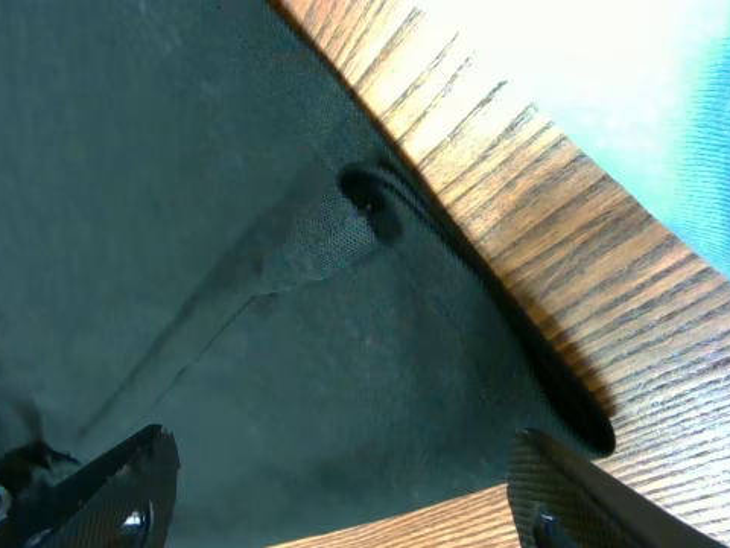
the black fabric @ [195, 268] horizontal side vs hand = left
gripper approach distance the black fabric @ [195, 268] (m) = 0.12
